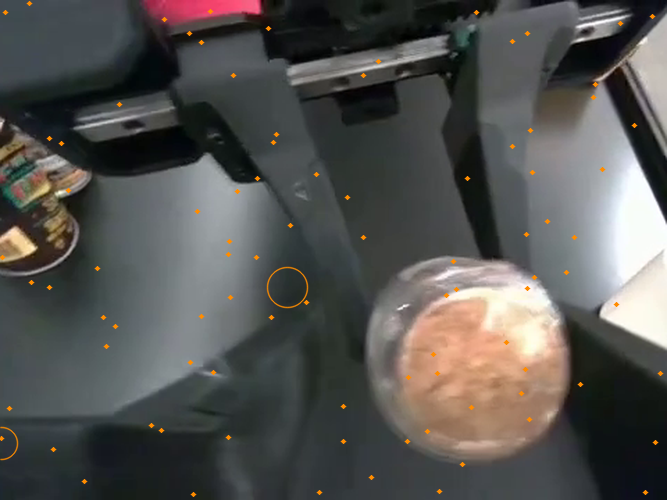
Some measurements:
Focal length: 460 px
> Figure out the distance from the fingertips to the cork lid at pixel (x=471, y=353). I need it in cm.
Something like 2.8cm.
